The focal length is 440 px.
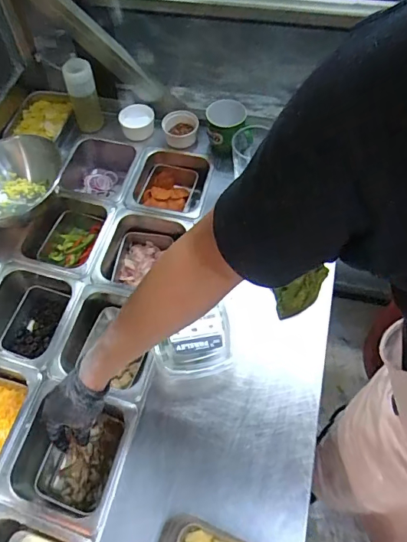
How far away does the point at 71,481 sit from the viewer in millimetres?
717

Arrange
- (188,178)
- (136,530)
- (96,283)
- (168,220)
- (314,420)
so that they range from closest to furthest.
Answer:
(136,530) → (314,420) → (96,283) → (168,220) → (188,178)

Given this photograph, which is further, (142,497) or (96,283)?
(96,283)

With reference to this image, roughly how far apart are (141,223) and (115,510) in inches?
19.29

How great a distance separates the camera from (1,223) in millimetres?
768

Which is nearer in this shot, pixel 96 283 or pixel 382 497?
pixel 382 497

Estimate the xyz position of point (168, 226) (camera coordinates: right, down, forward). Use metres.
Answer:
(-0.072, -0.092, 0.875)

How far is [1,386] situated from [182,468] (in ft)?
1.15

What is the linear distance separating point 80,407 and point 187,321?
197mm

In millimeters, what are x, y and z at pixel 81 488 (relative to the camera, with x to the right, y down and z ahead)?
(-193, 339, 709)

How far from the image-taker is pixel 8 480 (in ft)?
2.10

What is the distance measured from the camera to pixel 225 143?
0.93 meters

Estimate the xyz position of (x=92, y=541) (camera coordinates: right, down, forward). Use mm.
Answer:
(-149, 355, 605)

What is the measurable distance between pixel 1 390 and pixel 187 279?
46.3 cm

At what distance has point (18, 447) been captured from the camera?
0.66m

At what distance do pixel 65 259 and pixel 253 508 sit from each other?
0.54m

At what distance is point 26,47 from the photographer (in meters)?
0.84

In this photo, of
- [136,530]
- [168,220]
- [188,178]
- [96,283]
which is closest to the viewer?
[136,530]

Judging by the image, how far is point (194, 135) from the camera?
924 millimetres

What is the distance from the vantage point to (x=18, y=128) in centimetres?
94.4

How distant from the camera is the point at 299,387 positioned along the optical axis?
2.317 feet

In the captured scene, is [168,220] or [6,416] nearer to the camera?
[6,416]

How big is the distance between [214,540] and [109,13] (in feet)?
2.93
